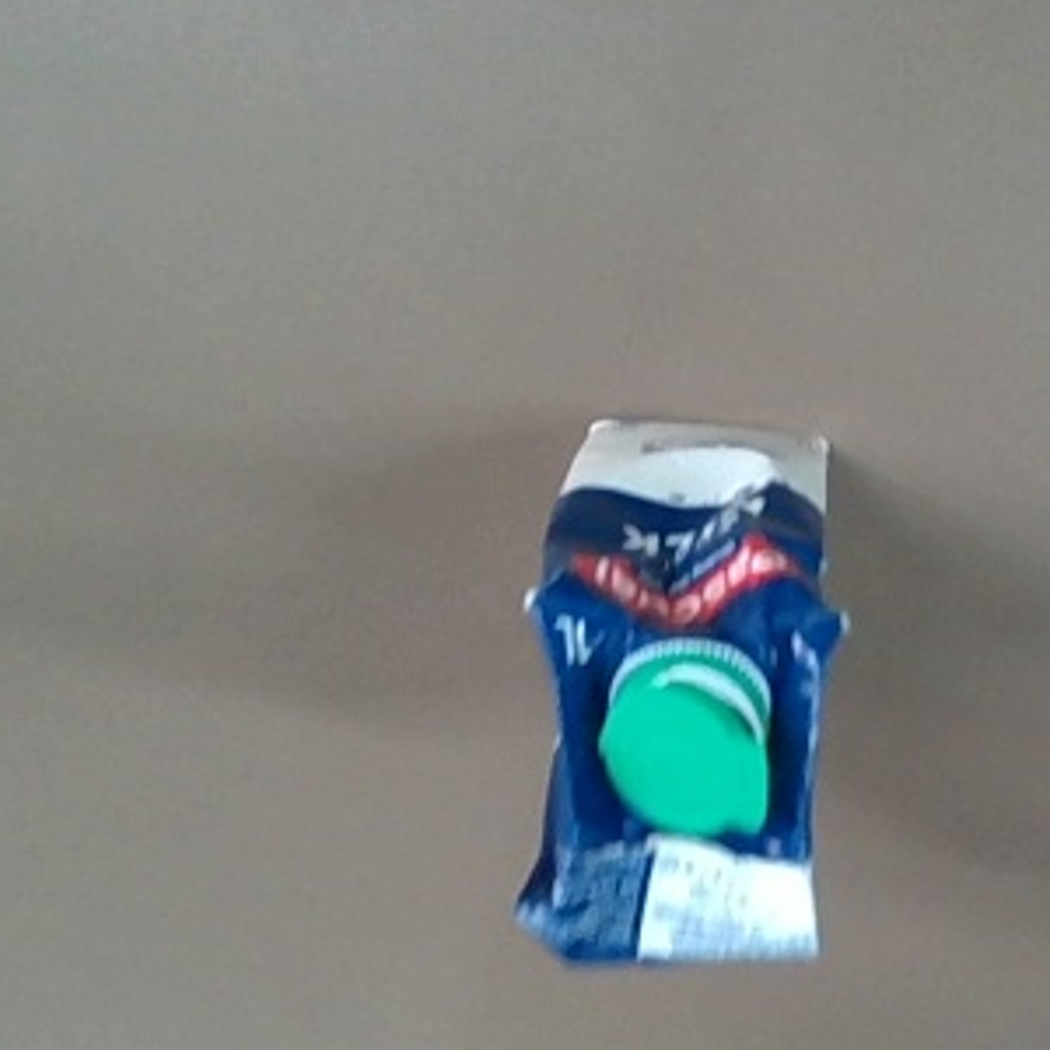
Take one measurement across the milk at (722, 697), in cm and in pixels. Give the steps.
Actual size ≈ 5.1 cm
Opposite edges: (557, 690), (819, 702)
Size in pixels = √((819 − 557)² + (702 − 690)²) = 262 px
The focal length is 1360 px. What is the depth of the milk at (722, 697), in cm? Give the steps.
Depth = focal length × actual size / size in pixels = 1360 × 5.1 / 262 = 26.5 cm
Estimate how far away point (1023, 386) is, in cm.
41.5
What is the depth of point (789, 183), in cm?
40.0
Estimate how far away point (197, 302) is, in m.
0.421
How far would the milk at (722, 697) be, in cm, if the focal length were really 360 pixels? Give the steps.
Depth = focal length × actual size / size in pixels = 360 × 5.1 / 262 = 7.0 cm
